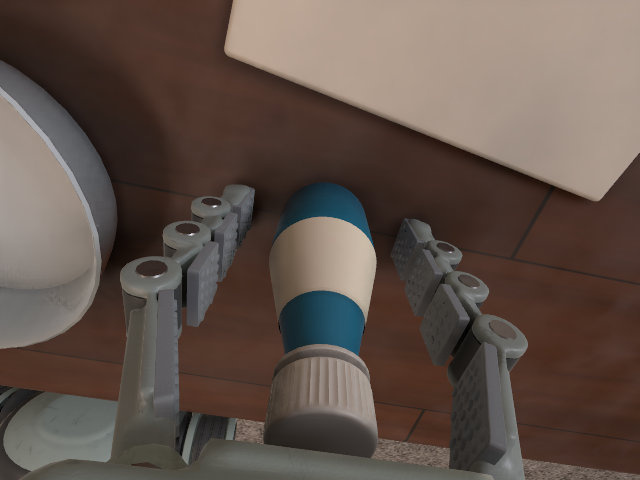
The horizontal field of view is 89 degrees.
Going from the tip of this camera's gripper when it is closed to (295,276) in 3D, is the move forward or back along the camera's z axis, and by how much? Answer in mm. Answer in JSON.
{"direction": "back", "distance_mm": 52}

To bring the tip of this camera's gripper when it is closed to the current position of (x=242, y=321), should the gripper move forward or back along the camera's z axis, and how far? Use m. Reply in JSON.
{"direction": "forward", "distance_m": 0.046}

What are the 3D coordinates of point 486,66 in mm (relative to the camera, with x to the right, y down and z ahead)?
(65, -67, 125)

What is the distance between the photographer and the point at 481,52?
123 millimetres

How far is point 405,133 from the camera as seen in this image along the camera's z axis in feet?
0.47

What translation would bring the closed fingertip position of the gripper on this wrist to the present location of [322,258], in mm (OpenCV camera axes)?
(-2, 7, -49)

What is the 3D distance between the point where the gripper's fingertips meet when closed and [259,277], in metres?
0.05

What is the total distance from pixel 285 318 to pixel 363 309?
0.02m

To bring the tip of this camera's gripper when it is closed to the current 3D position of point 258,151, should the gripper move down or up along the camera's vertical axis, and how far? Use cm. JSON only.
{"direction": "up", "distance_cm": 3.9}

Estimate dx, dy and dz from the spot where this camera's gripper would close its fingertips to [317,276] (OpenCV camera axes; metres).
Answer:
(-0.004, 0.012, -0.055)

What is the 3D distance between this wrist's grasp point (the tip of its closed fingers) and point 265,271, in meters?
0.05

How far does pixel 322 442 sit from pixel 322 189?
0.324ft

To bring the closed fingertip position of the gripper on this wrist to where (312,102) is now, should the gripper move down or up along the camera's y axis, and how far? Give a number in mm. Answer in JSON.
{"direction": "up", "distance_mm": 57}

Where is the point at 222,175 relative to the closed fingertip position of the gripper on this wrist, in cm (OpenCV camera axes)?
(-4.9, -2.9, 0.3)

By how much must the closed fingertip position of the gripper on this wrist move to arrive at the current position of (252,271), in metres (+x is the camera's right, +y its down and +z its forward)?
(-0.040, 0.019, 0.029)

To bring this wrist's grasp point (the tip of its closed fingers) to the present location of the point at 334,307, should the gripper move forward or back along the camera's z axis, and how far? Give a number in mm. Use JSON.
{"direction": "back", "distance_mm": 62}

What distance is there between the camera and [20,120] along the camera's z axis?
13.7cm

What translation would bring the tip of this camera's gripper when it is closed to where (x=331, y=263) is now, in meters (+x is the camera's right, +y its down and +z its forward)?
(0.001, 0.008, -0.051)

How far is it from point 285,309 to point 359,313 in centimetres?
2.1

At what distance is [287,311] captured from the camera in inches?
3.62
